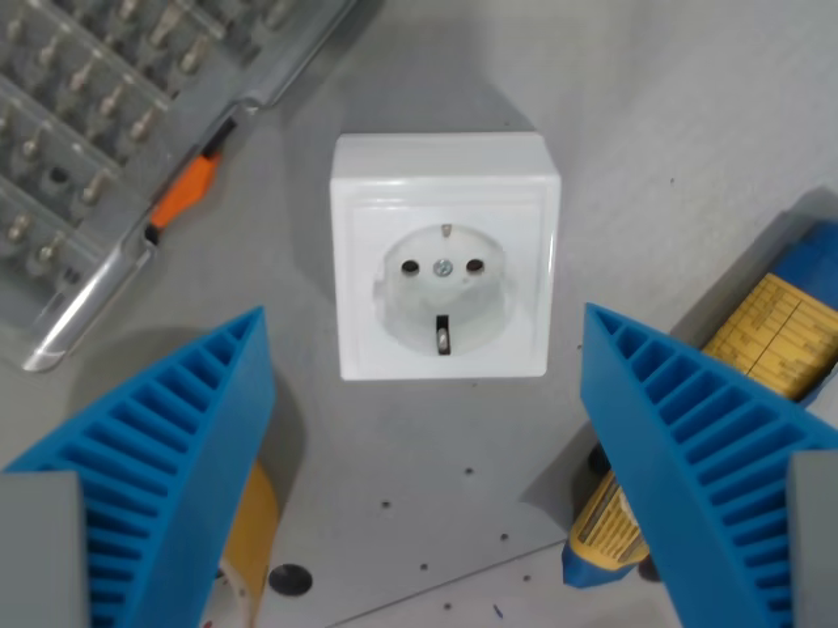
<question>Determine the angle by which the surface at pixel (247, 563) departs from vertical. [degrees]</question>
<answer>1 deg.</answer>
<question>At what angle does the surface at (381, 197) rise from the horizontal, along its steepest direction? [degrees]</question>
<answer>14 deg.</answer>
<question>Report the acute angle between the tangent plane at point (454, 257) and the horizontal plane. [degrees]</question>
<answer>7 deg.</answer>
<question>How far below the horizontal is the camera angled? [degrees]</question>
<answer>63 deg.</answer>
